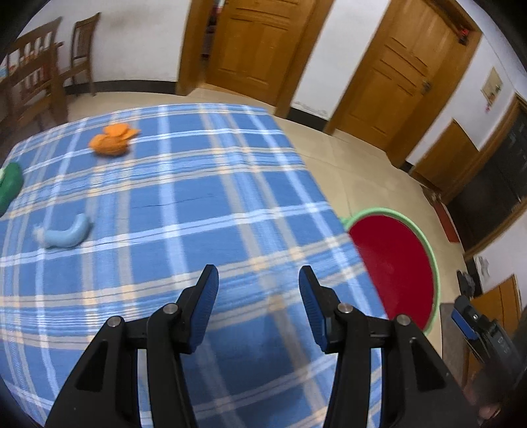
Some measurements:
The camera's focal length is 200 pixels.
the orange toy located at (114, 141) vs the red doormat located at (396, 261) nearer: the orange toy
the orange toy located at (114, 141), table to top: 3 centimetres
